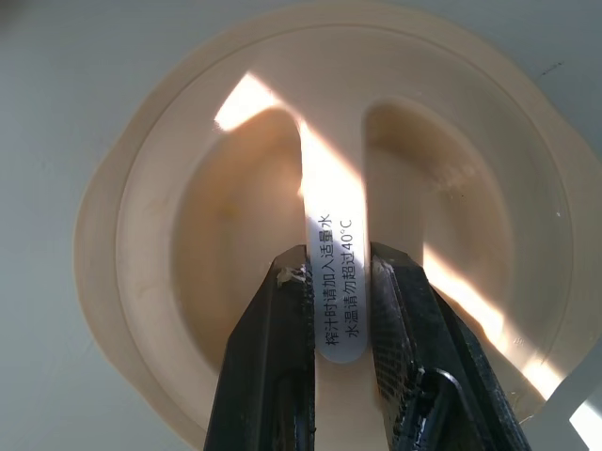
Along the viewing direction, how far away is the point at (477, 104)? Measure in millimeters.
92 millimetres
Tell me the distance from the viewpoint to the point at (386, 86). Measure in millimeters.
92 millimetres
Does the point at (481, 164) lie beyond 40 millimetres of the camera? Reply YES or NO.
YES
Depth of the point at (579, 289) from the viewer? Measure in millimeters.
91 millimetres
